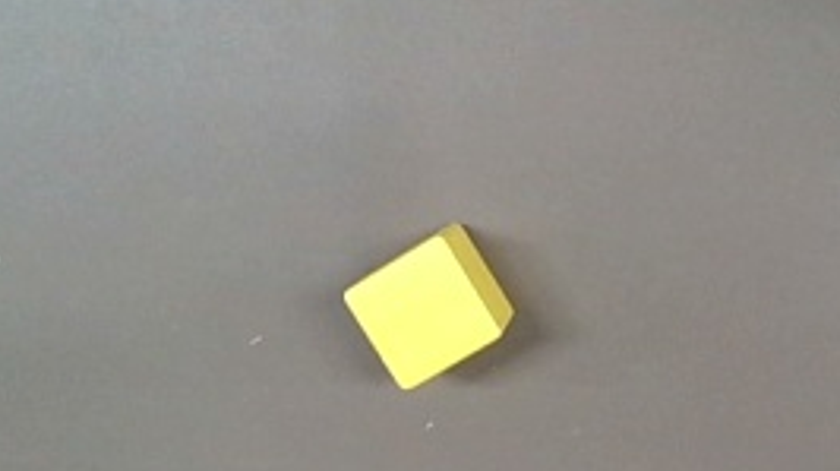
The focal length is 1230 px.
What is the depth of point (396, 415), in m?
0.560
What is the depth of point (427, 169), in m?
0.539
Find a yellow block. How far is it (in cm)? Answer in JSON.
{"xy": [427, 308], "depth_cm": 49.9}
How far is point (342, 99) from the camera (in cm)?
53.9
